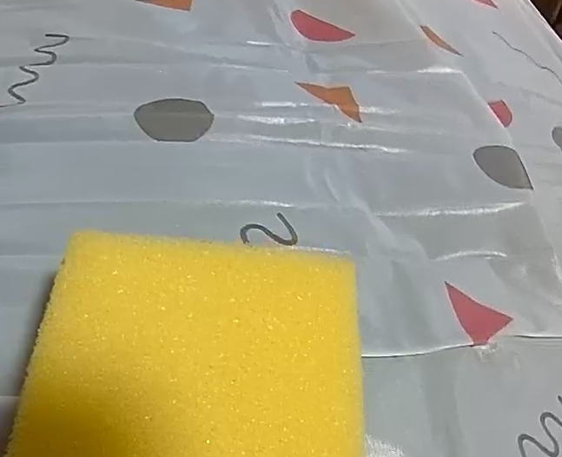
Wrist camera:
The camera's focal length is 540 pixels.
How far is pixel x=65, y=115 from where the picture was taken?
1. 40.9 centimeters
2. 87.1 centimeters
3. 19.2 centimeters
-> 3. 19.2 centimeters
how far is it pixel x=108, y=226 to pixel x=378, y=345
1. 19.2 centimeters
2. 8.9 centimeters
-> 2. 8.9 centimeters
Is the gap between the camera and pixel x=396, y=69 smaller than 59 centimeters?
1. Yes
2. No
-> 1. Yes
